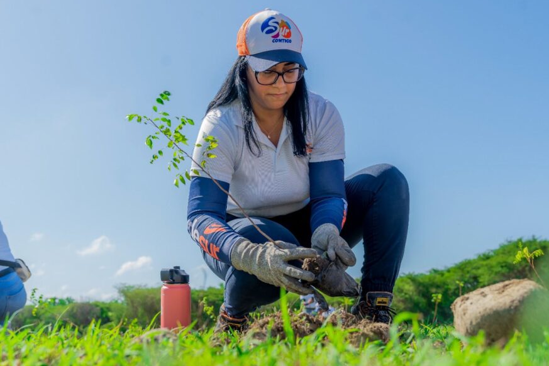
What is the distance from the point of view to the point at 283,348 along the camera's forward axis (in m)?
1.82

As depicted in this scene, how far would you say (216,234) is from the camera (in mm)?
3018

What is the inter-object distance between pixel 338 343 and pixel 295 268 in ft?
3.26

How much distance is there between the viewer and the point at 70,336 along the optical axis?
8.91 feet

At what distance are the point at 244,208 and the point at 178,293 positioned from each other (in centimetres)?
64

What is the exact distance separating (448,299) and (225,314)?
603 centimetres

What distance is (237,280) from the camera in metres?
3.10

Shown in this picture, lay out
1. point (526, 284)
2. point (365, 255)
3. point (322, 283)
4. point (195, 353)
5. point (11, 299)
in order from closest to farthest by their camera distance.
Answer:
point (195, 353) → point (526, 284) → point (322, 283) → point (365, 255) → point (11, 299)

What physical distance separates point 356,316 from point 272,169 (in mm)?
1017

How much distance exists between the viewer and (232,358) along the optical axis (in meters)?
1.71

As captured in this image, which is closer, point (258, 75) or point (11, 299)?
point (258, 75)

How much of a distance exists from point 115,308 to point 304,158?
7.17 m

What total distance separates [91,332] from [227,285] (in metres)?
1.03

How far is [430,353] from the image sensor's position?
1879mm

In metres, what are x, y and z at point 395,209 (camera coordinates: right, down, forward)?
(0.71, 0.15, 3.30)

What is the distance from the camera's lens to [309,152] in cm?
353

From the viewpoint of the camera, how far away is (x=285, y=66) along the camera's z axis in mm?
3179

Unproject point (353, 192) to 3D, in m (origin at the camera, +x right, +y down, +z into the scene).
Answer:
(0.49, 0.06, 3.53)

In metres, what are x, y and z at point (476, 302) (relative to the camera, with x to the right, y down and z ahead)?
(0.77, 0.46, 2.16)

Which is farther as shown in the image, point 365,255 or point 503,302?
point 365,255

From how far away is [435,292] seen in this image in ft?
27.9

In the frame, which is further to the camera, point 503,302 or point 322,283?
point 322,283

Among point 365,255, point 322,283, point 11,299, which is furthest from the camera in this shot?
point 11,299
